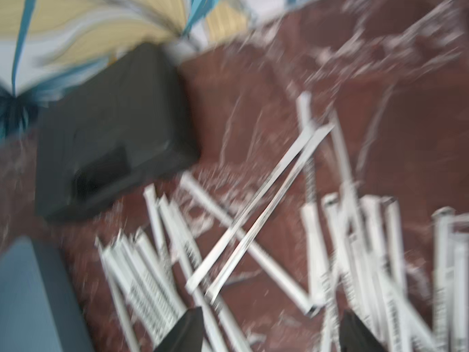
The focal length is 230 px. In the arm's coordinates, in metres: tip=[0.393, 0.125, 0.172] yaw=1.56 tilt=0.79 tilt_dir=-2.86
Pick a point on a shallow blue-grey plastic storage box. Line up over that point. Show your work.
Shallow blue-grey plastic storage box: pixel (20, 350)
Spot straight below the gripper: (312, 285)
Offset right in the picture ~ -0.395 m
Offset up in the picture ~ -0.091 m
Picture right, in the arm's axes = (cos(yaw), sin(yaw)) = (cos(1.56), sin(1.56)) = (0.011, 1.000)
Picture up, in the arm's axes = (-sin(yaw), cos(yaw)) = (-1.000, 0.011)
Move = offset right * picture right + offset up * picture up = -0.395 * (0.011, 1.000) + (-0.091) * (-1.000, 0.011) = (0.087, -0.396) m
Target = tip + move = (0.393, 0.125) + (0.087, -0.396) = (0.480, -0.271) m
Distance to move = sqrt(0.087**2 + (-0.396)**2) = 0.405 m
Lined up before the move (within 0.02 m)? 0.405 >= 0.02, so no
